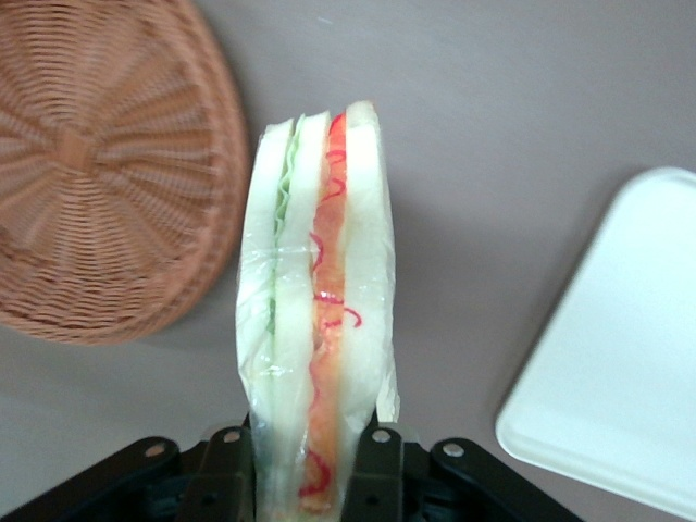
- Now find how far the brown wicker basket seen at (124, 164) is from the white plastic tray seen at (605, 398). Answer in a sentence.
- The estimated distance from the brown wicker basket seen at (124, 164) to the white plastic tray seen at (605, 398) is 44.0 centimetres.
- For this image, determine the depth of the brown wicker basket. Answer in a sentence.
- As far as I can tell, the brown wicker basket is 32.9 centimetres from the camera.
